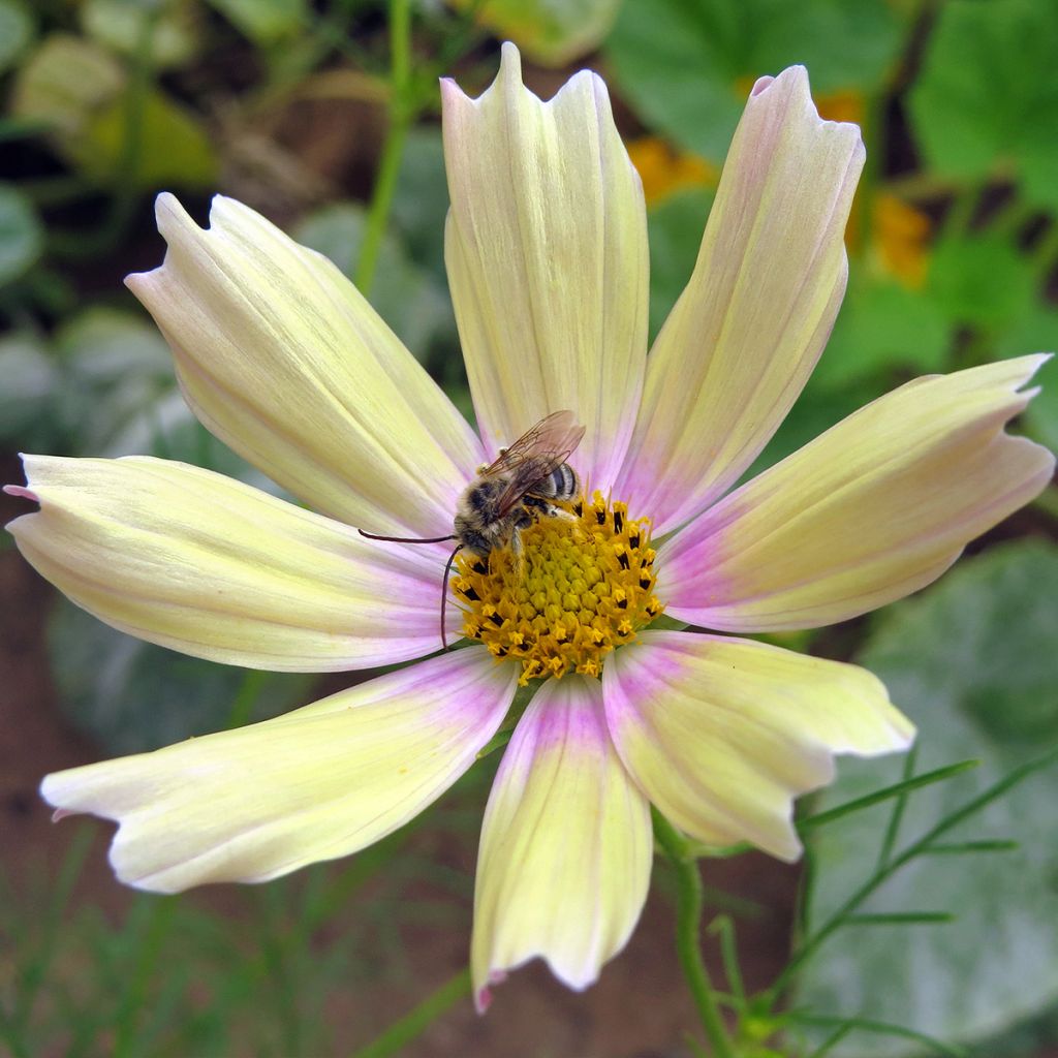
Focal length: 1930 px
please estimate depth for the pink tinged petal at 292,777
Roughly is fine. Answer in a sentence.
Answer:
The pink tinged petal at 292,777 sits about 128 mm away.
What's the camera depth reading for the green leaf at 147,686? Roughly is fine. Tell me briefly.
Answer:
217 mm.
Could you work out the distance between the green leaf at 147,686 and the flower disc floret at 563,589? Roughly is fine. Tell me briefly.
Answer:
Just about 84 mm.
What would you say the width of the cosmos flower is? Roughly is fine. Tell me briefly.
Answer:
Around 77 mm, I'd say.
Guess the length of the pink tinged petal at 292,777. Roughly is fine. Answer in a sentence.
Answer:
I'd put the pink tinged petal at 292,777 at 30 mm.
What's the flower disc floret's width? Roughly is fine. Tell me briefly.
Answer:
About 16 mm across.
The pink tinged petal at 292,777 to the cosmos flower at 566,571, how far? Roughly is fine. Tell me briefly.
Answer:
Looks like 31 mm.
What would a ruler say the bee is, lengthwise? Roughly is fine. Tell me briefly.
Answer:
Looks like 16 mm.
